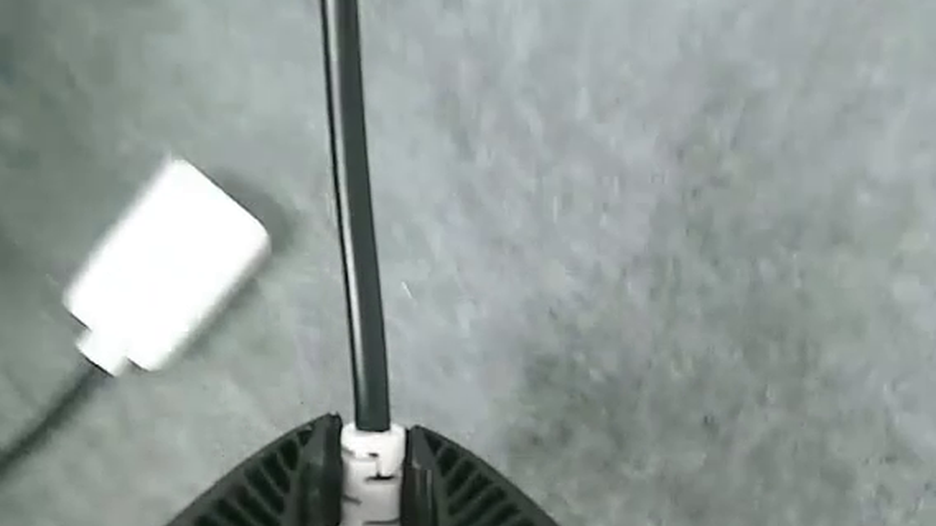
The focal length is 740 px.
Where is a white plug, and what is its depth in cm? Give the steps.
Location: (187, 243)
Opposite edges: (88, 359), (226, 197)
Span in the image = sqrt((226 - 88)^2 + (359 - 197)^2) = 213 px
Real span: about 5.8 cm
Depth = focal length * real span / span in the image = 740 * 5.8 / 213 = 20.2 cm
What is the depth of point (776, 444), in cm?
23.7
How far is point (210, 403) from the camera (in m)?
0.214
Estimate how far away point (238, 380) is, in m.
0.215
